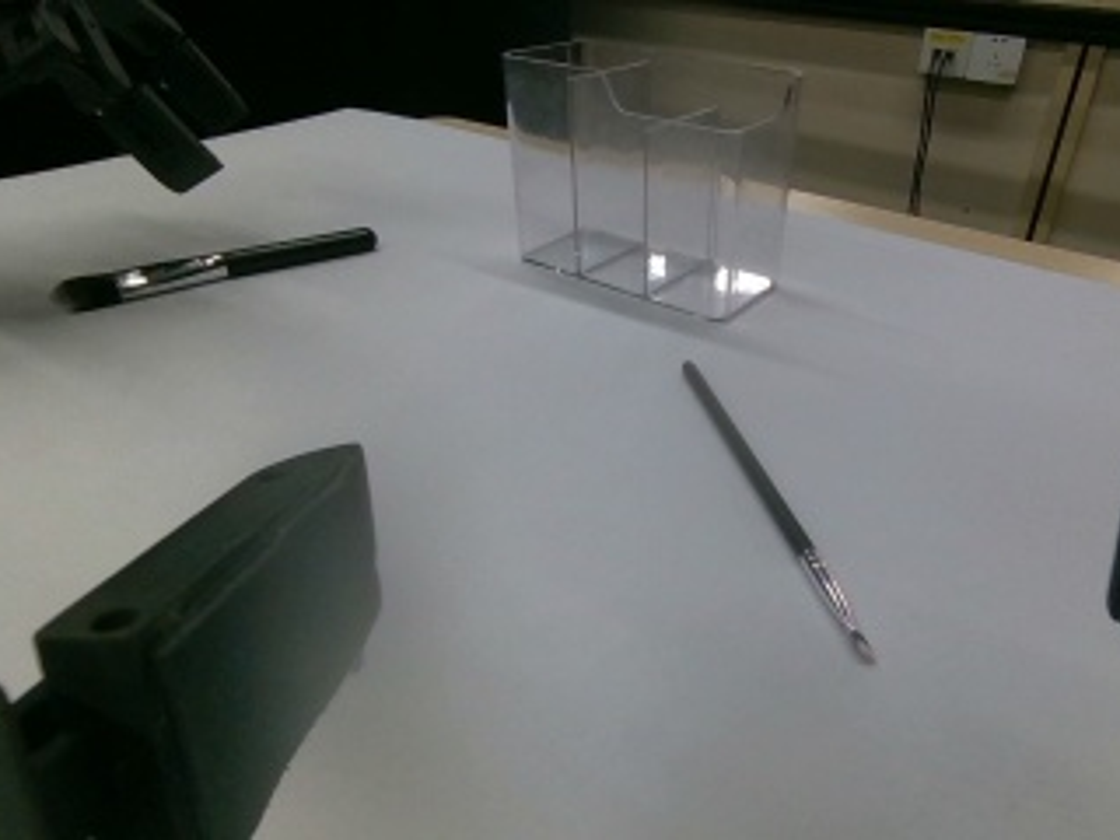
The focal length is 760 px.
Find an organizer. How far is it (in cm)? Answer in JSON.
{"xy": [652, 131], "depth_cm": 31.3}
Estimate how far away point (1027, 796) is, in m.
0.163
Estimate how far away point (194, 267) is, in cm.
35.7
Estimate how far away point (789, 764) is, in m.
0.168
